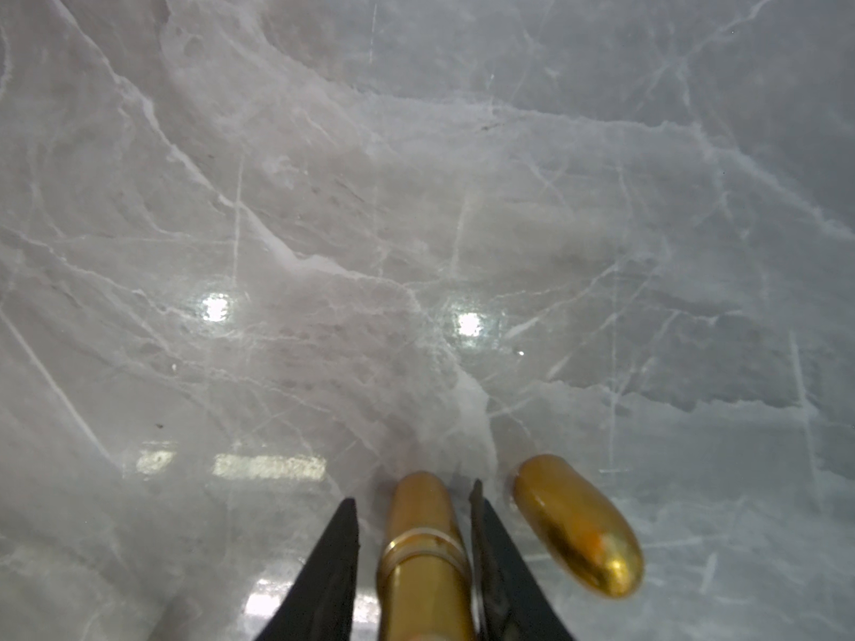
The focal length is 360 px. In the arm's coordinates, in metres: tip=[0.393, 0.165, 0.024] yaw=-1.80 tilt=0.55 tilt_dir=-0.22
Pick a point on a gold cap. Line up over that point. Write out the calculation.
Gold cap: at (584, 530)
Going straight down, the gripper lands at: (417, 518)
Gap right in the picture: about 0.036 m
Gap up in the picture: about 0.005 m (as if seen from straight overhead; perspective puts the point's pixel below the landing spot)
Picture right, in the arm's axes = (cos(yaw), sin(yaw)) = (cos(-1.80), sin(-1.80)) = (-0.227, -0.974)
Picture up, in the arm's axes = (-sin(yaw), cos(yaw)) = (0.974, -0.227)
Move = gap right * picture right + gap up * picture up = 0.036 * (-0.227, -0.974) + 0.005 * (0.974, -0.227) = (-0.003, -0.036) m
Target = tip + move = (0.393, 0.165) + (-0.003, -0.036) = (0.390, 0.129) m
Distance to move = sqrt((-0.003)^2 + (-0.036)^2) = 0.036 m
Lined up to begin with (within 0.02 m)? 0.036 >= 0.02, so no
